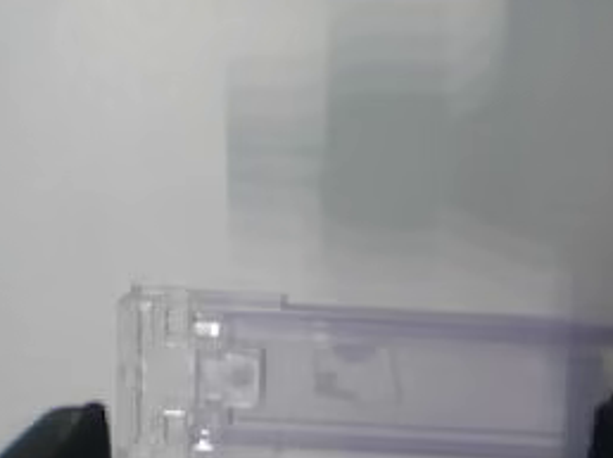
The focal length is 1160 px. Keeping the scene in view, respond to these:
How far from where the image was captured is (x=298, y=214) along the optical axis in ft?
0.846

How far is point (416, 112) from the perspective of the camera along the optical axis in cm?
25.0

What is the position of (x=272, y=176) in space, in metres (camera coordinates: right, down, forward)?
(-0.008, -0.012, 0.256)

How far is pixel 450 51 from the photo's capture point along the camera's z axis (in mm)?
246

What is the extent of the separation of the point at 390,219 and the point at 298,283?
0.026 m

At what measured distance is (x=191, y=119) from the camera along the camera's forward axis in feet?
0.830

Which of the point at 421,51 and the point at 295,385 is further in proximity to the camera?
the point at 295,385

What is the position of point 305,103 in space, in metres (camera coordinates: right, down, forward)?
(0.000, -0.027, 0.251)

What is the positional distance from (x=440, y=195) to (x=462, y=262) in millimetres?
16

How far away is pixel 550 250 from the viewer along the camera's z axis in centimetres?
25.7

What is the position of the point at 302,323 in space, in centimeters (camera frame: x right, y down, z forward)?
(-0.1, 2.1, 26.4)

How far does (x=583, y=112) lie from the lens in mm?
248

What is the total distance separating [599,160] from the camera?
0.251 m

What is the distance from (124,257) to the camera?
0.860ft

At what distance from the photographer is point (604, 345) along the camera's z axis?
262 millimetres

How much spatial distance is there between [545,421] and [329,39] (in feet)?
0.329

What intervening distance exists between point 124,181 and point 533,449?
0.112 metres

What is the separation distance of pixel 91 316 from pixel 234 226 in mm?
39

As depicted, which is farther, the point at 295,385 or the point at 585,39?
the point at 295,385

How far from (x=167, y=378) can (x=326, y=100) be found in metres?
0.074
